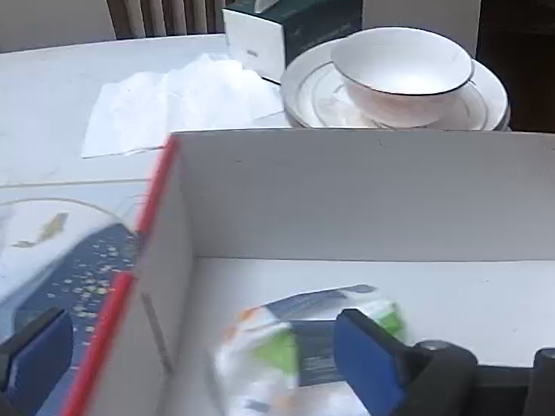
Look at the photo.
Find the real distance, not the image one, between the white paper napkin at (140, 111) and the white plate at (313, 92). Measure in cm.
18.4
